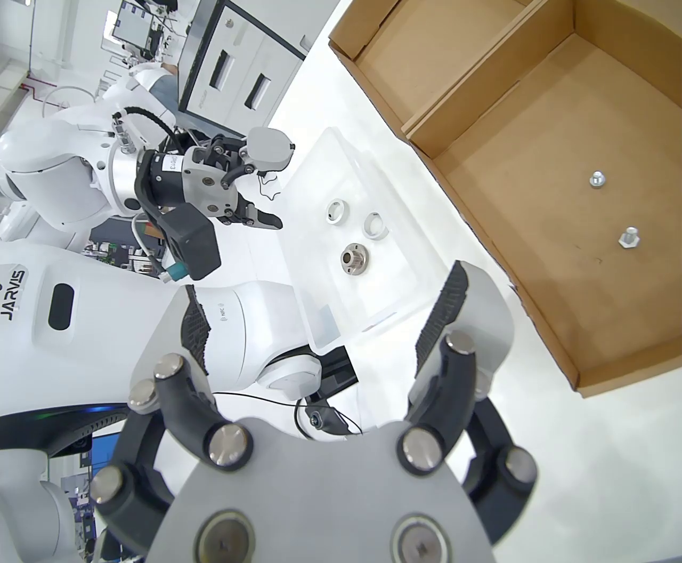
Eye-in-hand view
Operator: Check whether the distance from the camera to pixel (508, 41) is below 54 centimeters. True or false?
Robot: True.
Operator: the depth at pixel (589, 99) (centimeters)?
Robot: 23.1 centimeters.
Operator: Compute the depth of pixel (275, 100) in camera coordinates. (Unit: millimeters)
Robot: 935 millimeters.
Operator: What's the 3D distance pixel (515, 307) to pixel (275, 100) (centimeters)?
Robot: 103.5 centimeters.
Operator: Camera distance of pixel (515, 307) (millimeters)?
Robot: 274 millimeters.
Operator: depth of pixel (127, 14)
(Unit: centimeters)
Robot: 364.7 centimeters.
